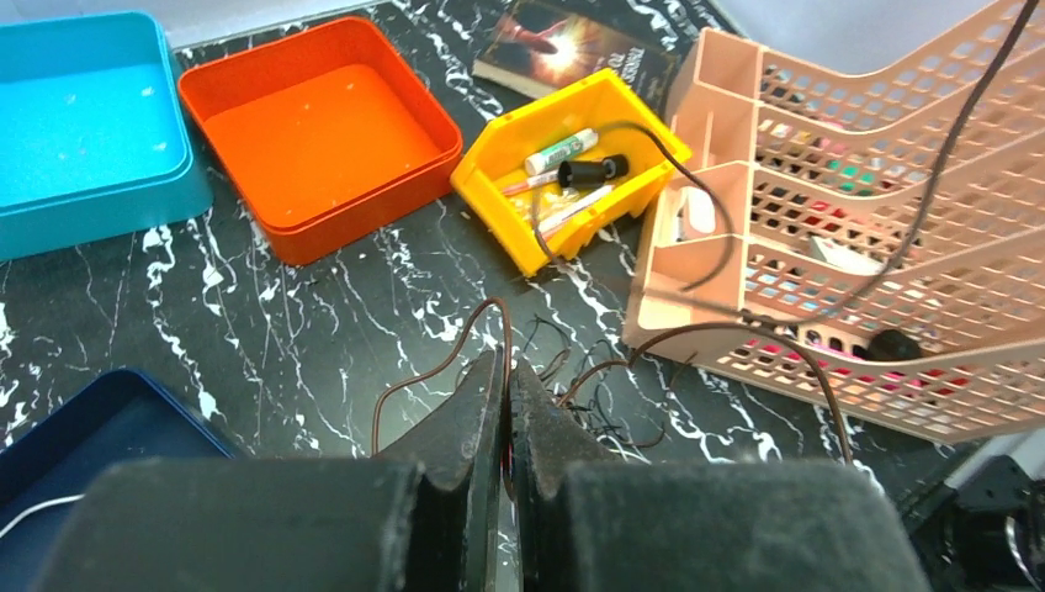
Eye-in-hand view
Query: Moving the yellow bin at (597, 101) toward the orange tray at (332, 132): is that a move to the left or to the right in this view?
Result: Left
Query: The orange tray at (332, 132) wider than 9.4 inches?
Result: No
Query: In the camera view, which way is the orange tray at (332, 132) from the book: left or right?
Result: Left
